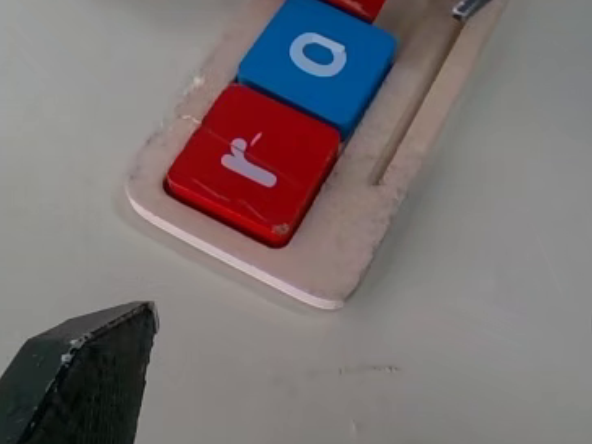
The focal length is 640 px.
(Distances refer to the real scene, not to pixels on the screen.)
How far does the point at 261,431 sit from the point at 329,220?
50 mm

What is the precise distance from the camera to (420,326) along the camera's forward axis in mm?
145

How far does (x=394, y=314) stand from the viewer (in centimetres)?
14.6

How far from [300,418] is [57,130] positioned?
88 millimetres

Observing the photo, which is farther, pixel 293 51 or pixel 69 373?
pixel 293 51

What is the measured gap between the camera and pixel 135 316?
94 mm

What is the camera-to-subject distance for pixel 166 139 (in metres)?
0.16

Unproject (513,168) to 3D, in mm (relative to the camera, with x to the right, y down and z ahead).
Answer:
(55, -14, 163)

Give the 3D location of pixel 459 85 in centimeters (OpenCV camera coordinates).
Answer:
(4.2, -3.5, 16.9)

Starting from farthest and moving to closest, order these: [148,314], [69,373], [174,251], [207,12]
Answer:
[207,12], [174,251], [148,314], [69,373]

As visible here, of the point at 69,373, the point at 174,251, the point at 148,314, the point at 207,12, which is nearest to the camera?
the point at 69,373

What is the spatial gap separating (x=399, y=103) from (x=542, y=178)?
41 mm

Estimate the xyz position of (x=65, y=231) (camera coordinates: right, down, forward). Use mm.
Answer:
(-51, 2, 146)

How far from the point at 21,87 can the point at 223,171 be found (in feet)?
0.18

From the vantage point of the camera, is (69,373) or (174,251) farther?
(174,251)

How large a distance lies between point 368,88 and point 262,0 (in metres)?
0.04

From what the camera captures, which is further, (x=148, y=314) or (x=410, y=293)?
(x=410, y=293)

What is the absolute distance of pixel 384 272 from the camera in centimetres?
14.9

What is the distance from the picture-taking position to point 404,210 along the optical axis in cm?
15.6

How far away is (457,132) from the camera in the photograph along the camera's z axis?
16.6cm

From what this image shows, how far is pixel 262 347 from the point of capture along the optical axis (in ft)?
0.46

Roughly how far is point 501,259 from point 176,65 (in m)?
0.09

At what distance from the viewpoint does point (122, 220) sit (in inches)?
5.85
